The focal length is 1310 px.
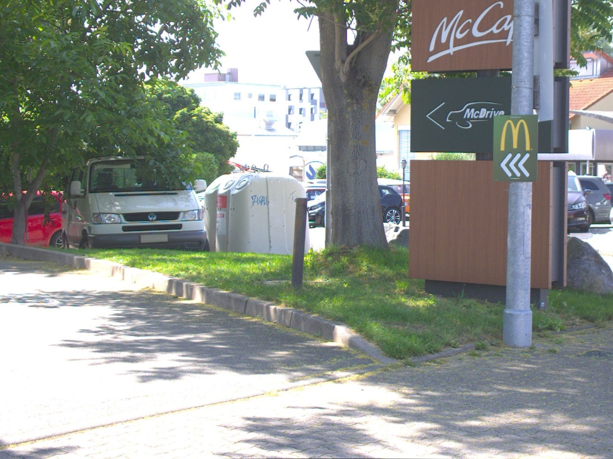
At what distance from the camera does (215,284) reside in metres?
12.8

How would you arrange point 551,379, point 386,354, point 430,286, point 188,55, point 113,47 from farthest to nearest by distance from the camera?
point 188,55
point 113,47
point 430,286
point 386,354
point 551,379

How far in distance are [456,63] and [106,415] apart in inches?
226

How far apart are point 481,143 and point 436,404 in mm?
4249

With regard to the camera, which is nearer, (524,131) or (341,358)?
(341,358)

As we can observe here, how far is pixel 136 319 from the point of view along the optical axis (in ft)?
37.3

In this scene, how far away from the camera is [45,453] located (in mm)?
6267

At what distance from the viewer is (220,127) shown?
206 feet

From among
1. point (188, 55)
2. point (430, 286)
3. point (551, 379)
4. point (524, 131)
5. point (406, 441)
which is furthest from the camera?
point (188, 55)

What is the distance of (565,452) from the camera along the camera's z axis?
262 inches

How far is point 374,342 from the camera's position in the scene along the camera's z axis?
371 inches

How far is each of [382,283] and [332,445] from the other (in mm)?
6069

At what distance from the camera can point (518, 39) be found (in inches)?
445

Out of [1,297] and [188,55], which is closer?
[1,297]

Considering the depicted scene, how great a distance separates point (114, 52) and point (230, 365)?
42.5ft

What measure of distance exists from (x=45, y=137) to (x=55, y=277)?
17.3 ft

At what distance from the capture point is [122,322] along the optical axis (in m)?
11.1

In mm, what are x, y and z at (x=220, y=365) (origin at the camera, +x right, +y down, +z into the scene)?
(-570, 900, 8768)

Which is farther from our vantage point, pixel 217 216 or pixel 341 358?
pixel 217 216

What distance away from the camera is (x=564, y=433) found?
277 inches

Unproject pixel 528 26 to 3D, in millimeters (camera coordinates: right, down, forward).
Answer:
(1901, -1734, 11238)

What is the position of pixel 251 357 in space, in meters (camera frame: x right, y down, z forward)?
(-0.39, 0.89, 9.17)

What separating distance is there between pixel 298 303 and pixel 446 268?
161 cm
